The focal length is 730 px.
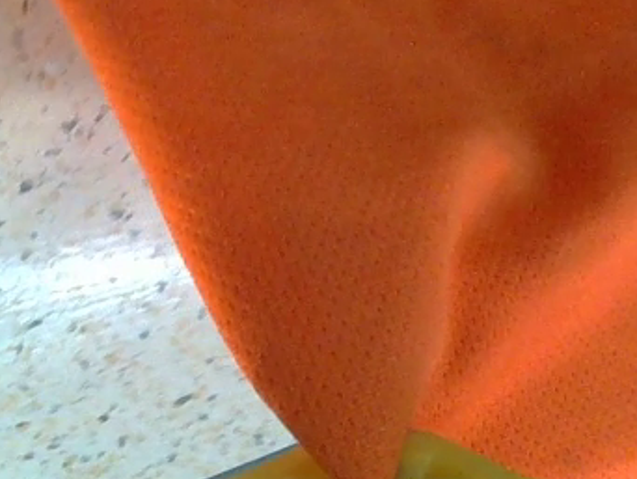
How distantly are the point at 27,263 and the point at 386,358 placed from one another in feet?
0.393

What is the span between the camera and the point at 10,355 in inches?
7.34

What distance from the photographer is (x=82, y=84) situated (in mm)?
176

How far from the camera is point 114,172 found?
0.186m

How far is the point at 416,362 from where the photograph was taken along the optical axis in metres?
0.095

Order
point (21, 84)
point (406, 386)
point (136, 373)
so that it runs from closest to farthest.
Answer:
point (406, 386) < point (21, 84) < point (136, 373)

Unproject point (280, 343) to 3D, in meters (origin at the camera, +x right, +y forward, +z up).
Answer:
(-0.005, 0.092, -0.013)

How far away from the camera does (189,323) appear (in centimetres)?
21.1

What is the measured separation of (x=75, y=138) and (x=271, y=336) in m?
0.107

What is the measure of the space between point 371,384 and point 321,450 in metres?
0.010

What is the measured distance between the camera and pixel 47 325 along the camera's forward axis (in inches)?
7.45

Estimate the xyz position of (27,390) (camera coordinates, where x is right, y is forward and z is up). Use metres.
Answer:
(-0.074, 0.191, -0.038)

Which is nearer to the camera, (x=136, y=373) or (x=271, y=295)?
(x=271, y=295)

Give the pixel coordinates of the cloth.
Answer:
[522,135]

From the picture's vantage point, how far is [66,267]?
18.7 centimetres

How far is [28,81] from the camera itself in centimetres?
17.0

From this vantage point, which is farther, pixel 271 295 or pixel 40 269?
pixel 40 269

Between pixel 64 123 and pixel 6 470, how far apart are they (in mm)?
91
